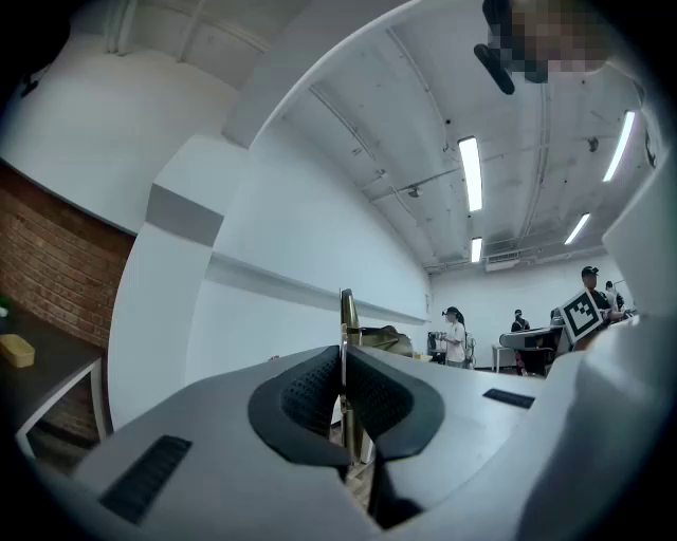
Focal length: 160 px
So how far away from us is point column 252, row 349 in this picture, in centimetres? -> approximately 102.6 cm
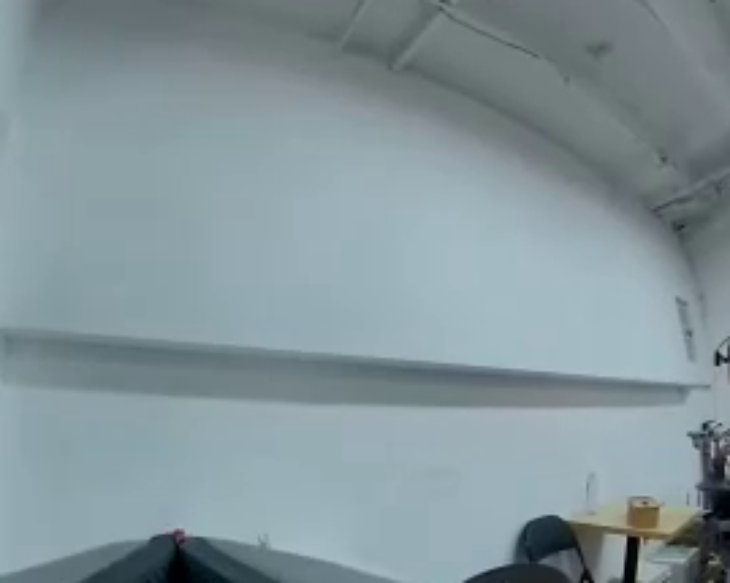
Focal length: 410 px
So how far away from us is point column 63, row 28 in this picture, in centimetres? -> approximately 124.2 cm
